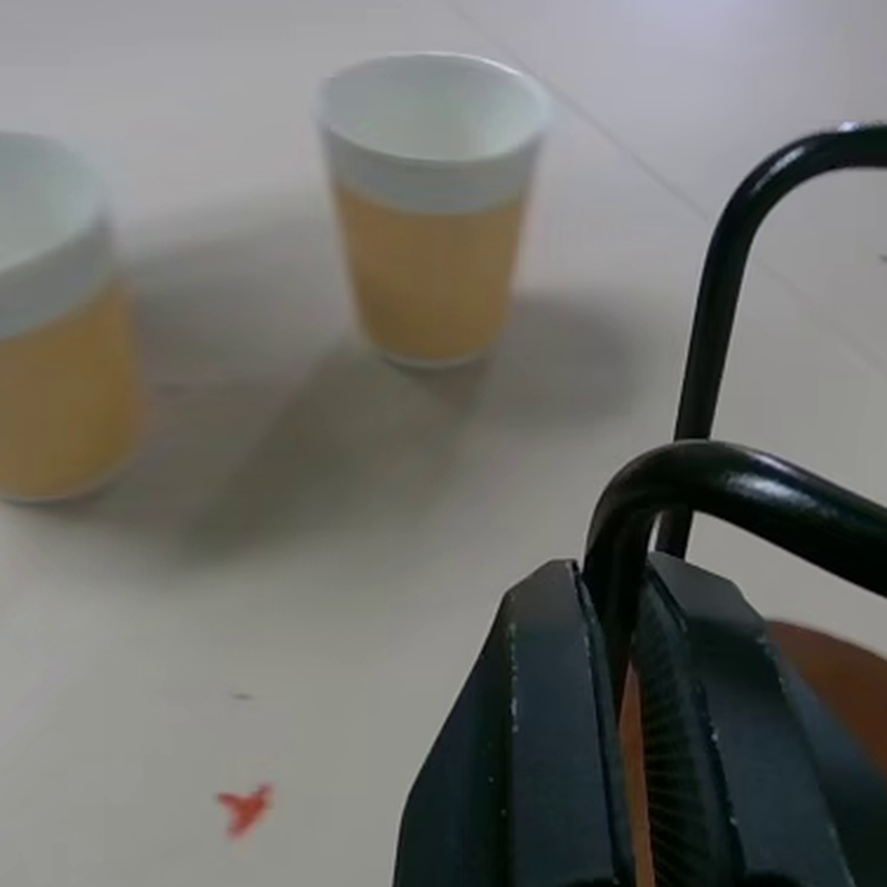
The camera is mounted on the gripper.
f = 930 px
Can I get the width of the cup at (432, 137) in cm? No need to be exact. Approximately 6 centimeters.
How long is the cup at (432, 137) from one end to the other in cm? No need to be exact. It comes to about 10 centimeters.
